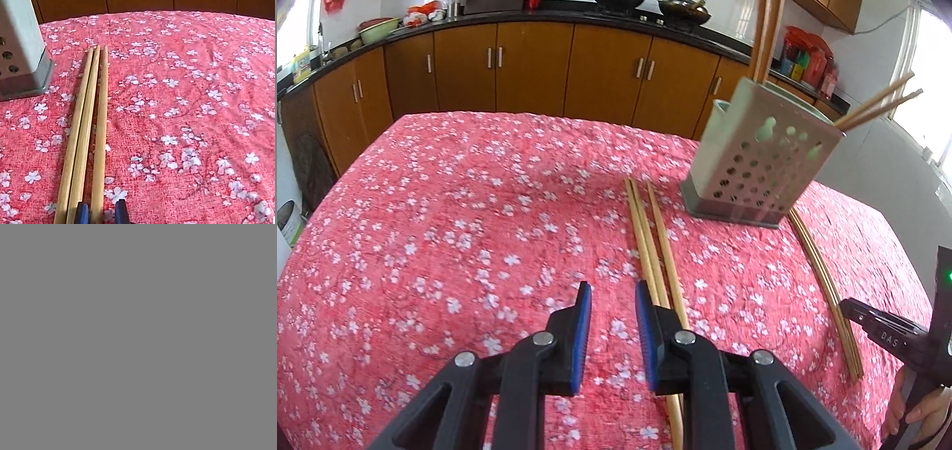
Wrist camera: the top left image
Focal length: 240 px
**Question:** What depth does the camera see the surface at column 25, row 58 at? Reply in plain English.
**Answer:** The camera is 0.170 m from the surface at column 25, row 58.

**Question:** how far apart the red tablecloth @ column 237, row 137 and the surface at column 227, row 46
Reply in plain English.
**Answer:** My estimate is 0.130 m.

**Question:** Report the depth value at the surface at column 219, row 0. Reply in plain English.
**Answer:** 1.238 m.

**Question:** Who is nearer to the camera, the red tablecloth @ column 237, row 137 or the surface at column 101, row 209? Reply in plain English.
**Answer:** Should be the surface at column 101, row 209.

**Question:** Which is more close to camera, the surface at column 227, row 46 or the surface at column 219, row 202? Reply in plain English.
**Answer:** The surface at column 219, row 202, by the look of it.

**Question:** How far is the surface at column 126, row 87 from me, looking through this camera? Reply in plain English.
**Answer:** Somewhere near 0.194 m.

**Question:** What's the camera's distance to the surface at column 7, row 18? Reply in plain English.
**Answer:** Roughly 0.141 m.

